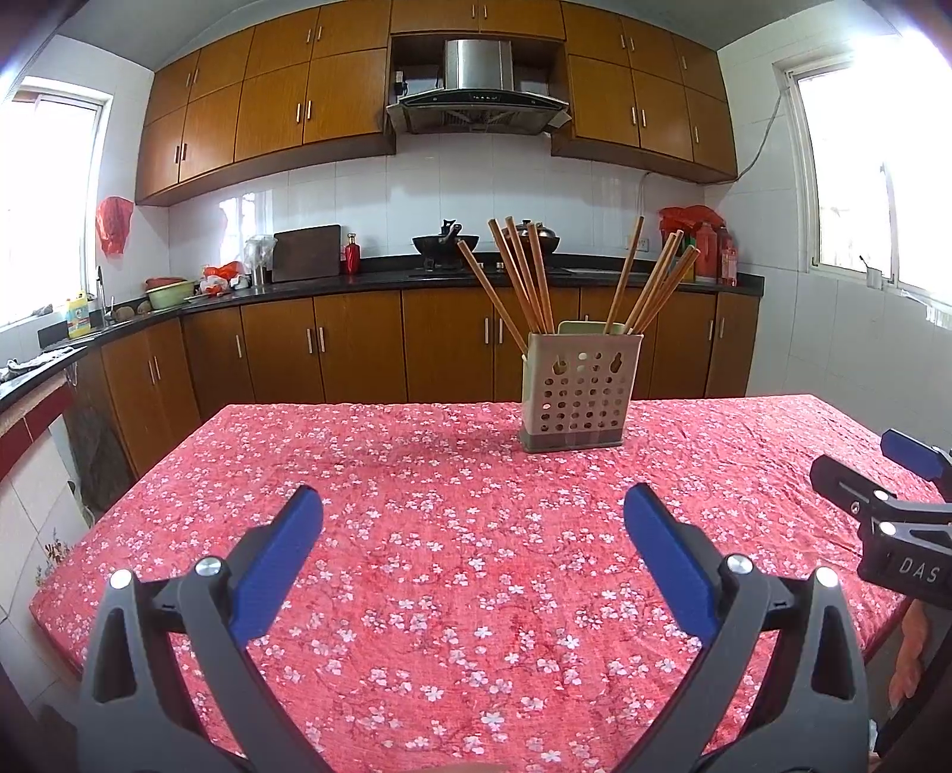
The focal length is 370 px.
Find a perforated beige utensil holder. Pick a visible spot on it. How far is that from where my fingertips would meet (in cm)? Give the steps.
Where the fingertips would meet: at (474, 483), depth ≈ 13.1 cm
Perforated beige utensil holder: at (580, 371), depth ≈ 37.9 cm
Ahead = object depth - fingertip depth = 37.9 - 13.1 = 24.8 cm
Right of the fingertips ≈ 11.3 cm
Down from the fingertips ≈ -5.2 cm
Total distance = sqrt(ahead^2 + right^2 + down^2) = sqrt(24.8^2 + 11.3^2 + (-5.2)^2) = 27.7 cm
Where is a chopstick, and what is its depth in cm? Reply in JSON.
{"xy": [547, 323], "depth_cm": 35.2}
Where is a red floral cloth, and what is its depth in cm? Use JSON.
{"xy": [474, 605], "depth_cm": 21.6}
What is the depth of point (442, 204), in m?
1.777
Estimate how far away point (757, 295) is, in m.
1.506
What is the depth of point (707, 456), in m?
0.380
